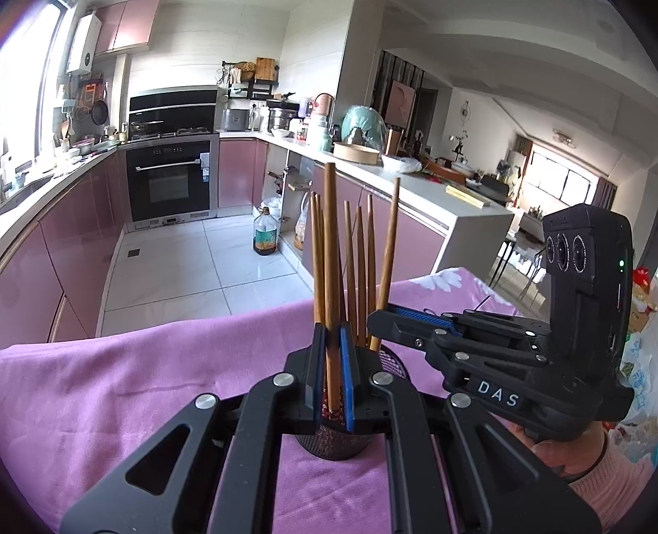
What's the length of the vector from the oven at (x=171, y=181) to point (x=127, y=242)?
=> approx. 0.64 meters
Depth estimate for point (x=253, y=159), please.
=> approx. 2.04 meters
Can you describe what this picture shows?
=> A black gripper reaches around chopsticks standing in a mesh holder on a purple cloth, with another hand-held gripper at the right and a kitchen behind.
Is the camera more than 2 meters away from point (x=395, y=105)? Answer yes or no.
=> yes
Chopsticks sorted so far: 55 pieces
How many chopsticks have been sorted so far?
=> 55 pieces
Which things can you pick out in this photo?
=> Chopsticks, mesh holder, tablecloth, grippers, oven, cabinets, counters
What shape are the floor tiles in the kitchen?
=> The floor tiles are rectangular.
